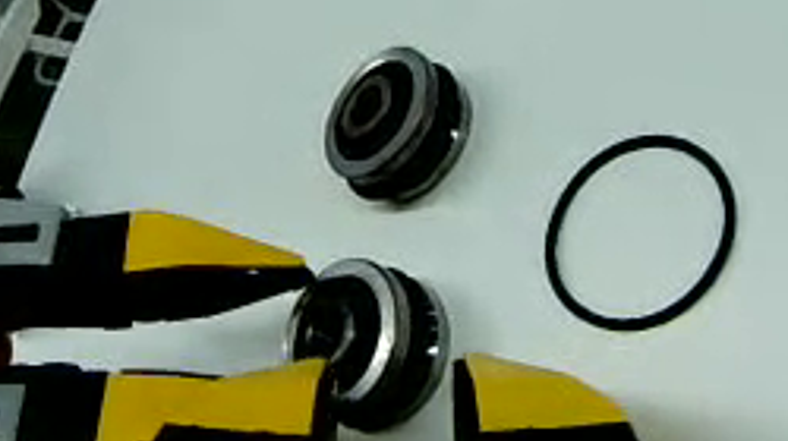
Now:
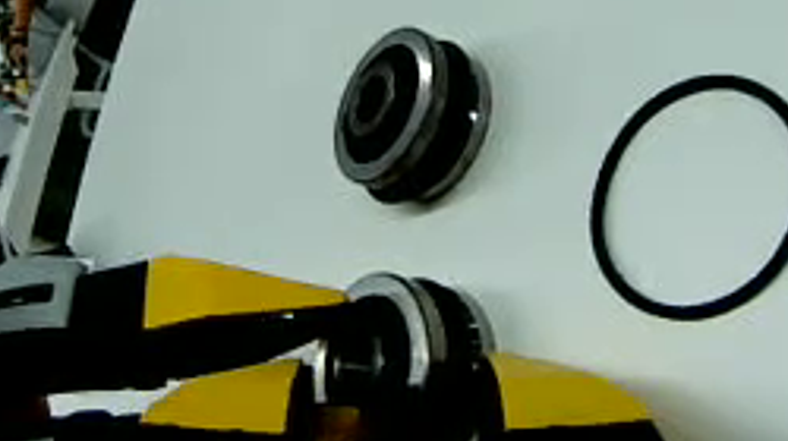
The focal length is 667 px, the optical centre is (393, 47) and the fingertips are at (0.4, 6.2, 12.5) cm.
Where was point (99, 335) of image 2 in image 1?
[76, 274]
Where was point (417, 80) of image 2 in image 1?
[411, 97]
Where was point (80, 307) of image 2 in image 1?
[63, 248]
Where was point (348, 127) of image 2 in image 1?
[340, 126]
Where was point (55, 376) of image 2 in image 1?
[30, 311]
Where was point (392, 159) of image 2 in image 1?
[379, 161]
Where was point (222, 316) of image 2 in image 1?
[195, 266]
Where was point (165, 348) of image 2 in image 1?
[140, 290]
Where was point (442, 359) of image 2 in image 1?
[406, 340]
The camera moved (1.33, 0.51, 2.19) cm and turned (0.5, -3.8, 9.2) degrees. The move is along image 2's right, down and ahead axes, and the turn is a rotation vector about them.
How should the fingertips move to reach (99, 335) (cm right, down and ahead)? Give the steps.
Match in image 1: (76, 274)
Lens distortion: too large to triangulate
Depth ≈ 13.4 cm
Right of the camera ≈ -6.8 cm
Down from the camera ≈ 6.7 cm
From the fingertips = (right, down, depth) − fingertips = (-6.8, 6.7, 13.4) − (0.4, 6.2, 12.5) = (-7.2, 0.5, 0.9) cm
Would the fingertips close on that exact spot? no
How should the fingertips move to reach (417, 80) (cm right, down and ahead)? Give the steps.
Match in image 1: (411, 97)
Lens distortion: small
With the camera's turn undone = (411, 97) rotated by (-0.5, 3.8, -9.2) degrees = (464, 96)
Shift in x = 464 − 417 = 47 px
Pixels from centre = 464 − 393 = 71 px
Depth = (focal length × move right − pixels from centre × move ahead) / shift = (667 × 1.33 − 71 × 2.19) / 47 = (887.11 − 155.49) / 47 = 731.62 / 47 = 15.6 cm
Right of the camera = (x − centre x) × depth / focal length = (417 − 393) × 15.6 / 667 = 0.6 cm
Down from the camera = (y − centre y) × depth / focal length = (80 − 47) × 15.6 / 667 = 0.8 cm
From the fingertips = (right, down, depth) − fingertips = (0.6, 0.8, 15.6) − (0.4, 6.2, 12.5) = (0.2, -5.4, 3.1) cm
Would the fingertips close on that exact spot? no
